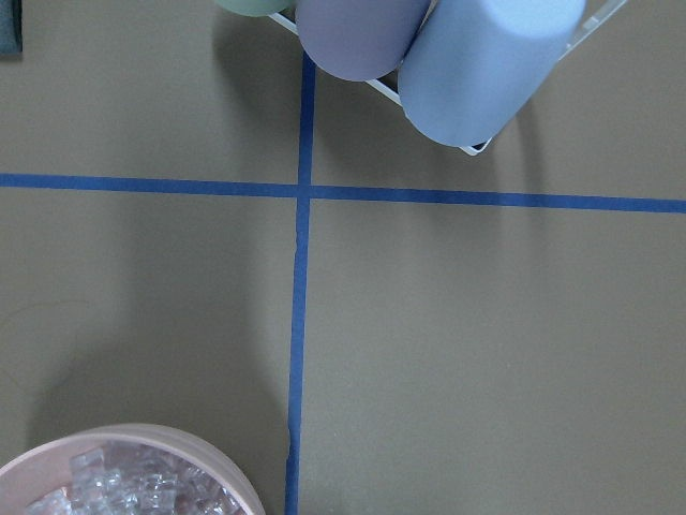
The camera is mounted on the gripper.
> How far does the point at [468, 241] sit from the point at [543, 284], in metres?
Straight line: 0.067 m.
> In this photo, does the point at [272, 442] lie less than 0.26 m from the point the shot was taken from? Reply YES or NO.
NO
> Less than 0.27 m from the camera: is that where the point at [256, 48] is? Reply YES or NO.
NO
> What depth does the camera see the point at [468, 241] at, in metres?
It's 0.383 m away.
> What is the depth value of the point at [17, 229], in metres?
Somewhere near 0.377 m.
